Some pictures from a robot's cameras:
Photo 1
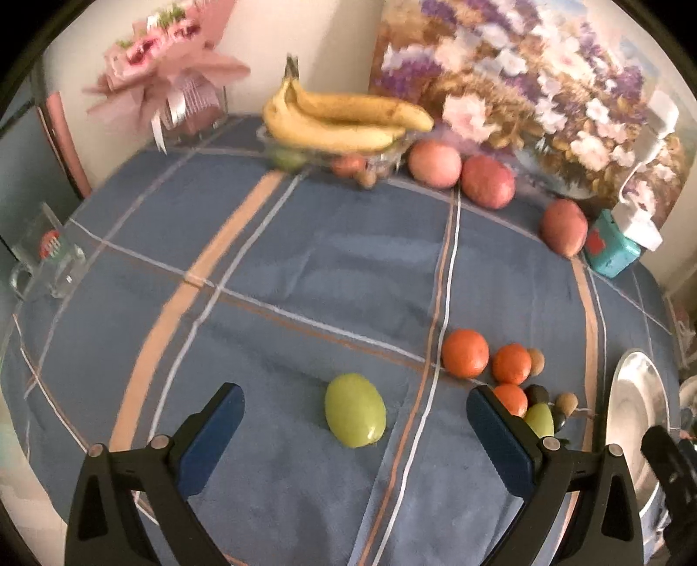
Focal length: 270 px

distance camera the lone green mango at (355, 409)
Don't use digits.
fifteen centimetres
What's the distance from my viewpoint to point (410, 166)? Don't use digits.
thirty centimetres
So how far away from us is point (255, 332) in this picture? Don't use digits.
twenty centimetres
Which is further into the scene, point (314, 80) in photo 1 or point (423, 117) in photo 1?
point (314, 80) in photo 1
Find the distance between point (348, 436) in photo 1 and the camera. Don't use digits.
fifteen centimetres
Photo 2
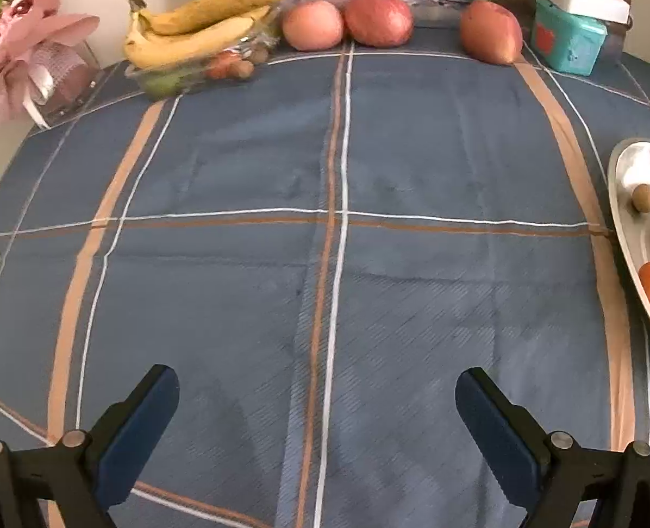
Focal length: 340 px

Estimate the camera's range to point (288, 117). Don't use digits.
twenty-seven centimetres
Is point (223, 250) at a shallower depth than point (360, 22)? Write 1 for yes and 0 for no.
1
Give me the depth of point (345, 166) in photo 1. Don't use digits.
twenty-eight centimetres
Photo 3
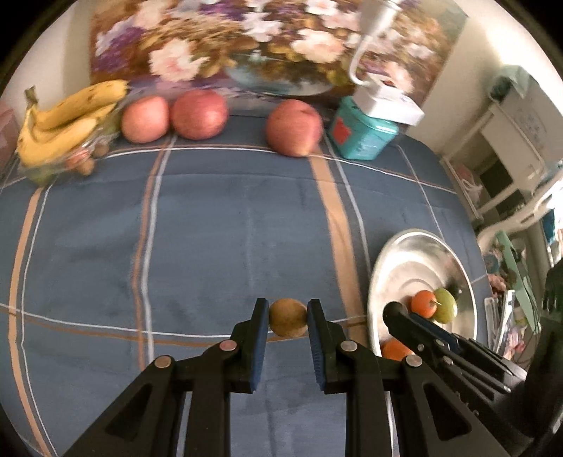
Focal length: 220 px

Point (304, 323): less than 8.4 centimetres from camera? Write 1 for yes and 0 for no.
0
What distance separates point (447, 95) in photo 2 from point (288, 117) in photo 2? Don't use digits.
fourteen centimetres
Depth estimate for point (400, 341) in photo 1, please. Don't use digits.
twenty centimetres
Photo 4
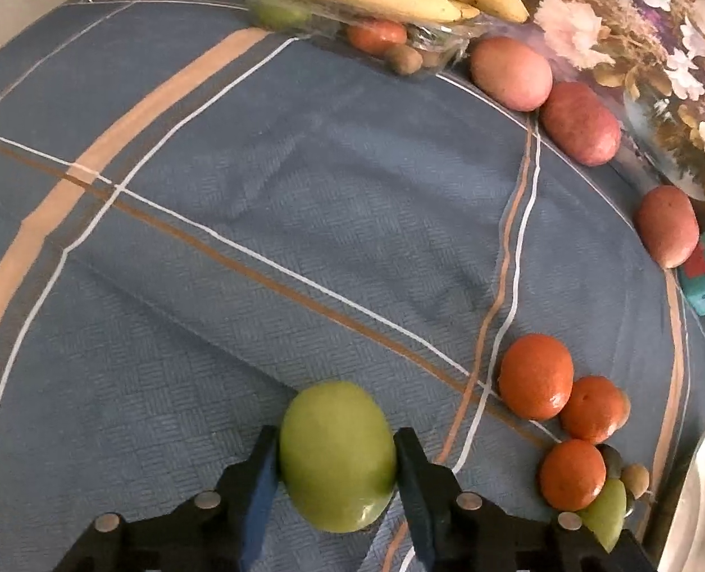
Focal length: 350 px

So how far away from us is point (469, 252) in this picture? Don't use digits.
sixteen centimetres
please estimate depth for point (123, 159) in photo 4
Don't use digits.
fourteen centimetres
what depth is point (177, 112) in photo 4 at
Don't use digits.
sixteen centimetres
